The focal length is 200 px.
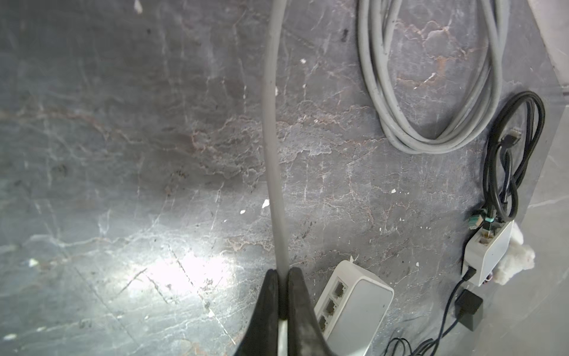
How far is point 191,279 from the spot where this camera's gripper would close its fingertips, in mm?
65

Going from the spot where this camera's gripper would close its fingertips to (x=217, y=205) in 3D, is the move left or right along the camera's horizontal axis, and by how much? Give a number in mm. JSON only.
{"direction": "left", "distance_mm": 40}

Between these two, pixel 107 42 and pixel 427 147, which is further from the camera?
pixel 427 147

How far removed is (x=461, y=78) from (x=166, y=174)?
0.295 m

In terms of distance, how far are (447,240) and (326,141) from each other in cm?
26.3

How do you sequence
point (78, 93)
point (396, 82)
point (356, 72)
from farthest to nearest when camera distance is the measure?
point (396, 82) → point (356, 72) → point (78, 93)

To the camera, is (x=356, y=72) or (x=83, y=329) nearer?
(x=83, y=329)

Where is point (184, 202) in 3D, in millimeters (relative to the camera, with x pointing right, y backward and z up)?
(-56, -113, -18)

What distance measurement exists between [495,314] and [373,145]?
0.611 meters

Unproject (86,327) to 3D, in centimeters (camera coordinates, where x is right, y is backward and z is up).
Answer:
(-10.2, -10.3, -7.7)

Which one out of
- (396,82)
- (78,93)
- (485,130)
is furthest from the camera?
(485,130)

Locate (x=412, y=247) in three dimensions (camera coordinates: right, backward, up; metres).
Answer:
(0.154, -0.239, -0.088)

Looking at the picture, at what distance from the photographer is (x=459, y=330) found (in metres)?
0.380

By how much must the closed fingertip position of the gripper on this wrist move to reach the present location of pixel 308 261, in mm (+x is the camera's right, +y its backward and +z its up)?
(21, -72, -21)

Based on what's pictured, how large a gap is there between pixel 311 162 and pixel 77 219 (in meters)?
0.132

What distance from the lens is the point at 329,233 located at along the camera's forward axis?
0.171m

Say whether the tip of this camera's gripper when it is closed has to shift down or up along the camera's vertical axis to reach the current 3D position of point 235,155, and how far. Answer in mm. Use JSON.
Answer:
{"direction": "up", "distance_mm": 59}

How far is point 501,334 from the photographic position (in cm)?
46.5

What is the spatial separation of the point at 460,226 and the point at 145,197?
386 millimetres

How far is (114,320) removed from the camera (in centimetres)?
10.8

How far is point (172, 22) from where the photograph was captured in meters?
0.095

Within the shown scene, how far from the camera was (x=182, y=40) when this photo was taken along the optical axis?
9.8 centimetres

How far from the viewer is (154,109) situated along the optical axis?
0.323ft

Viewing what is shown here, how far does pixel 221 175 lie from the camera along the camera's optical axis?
0.392 feet

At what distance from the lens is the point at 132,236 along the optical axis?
0.344 ft

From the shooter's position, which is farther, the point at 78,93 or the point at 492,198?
the point at 492,198

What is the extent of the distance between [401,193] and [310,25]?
0.172 metres
